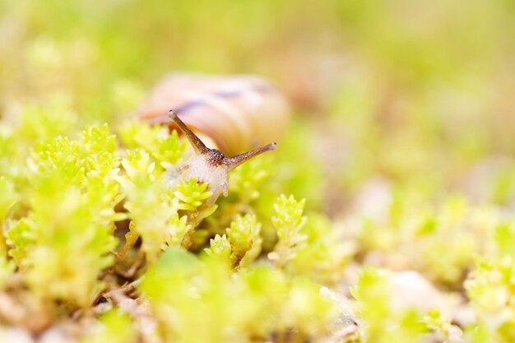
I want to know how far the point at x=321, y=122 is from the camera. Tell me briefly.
Approximately 128 mm.

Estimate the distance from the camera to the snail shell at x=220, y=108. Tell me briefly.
Close to 95 mm.

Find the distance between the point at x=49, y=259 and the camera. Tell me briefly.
66 mm or so.

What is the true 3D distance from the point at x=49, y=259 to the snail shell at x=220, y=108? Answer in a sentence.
They're about 35 mm apart.

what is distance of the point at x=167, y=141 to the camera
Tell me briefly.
Maybe 81 mm.

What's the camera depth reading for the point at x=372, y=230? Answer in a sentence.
The point at x=372, y=230 sits about 96 mm away.

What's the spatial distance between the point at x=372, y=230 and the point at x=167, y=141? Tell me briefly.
Estimated: 28 mm.

